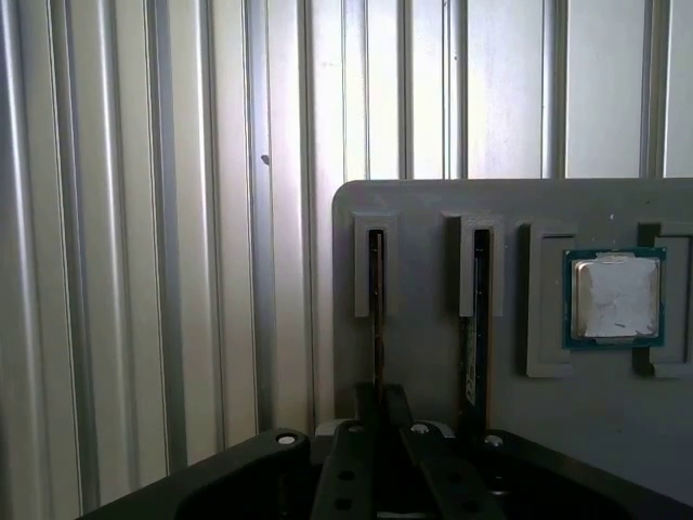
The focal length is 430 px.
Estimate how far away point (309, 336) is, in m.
0.178
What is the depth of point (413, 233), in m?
0.166
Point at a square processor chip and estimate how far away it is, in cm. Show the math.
Pixel: (614, 306)
Endpoints: (564, 298), (662, 298)
Span in pixels = 662 - 564 = 98 px
Physical span ≈ 3.6 cm
Depth = focal length × physical span / span in pixels = 430 × 3.6 / 98 = 15.8 cm
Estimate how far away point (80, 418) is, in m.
0.183
